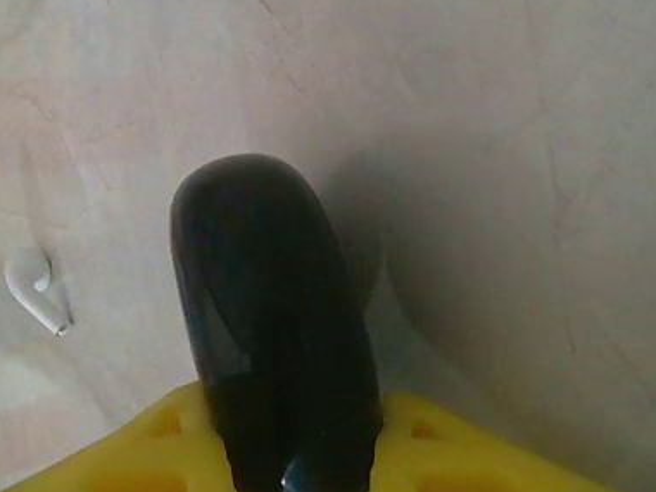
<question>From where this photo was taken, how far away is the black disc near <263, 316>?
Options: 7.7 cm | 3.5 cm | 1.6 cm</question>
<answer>7.7 cm</answer>
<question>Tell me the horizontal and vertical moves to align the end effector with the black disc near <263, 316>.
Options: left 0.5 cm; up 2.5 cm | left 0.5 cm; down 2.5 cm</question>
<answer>left 0.5 cm; up 2.5 cm</answer>
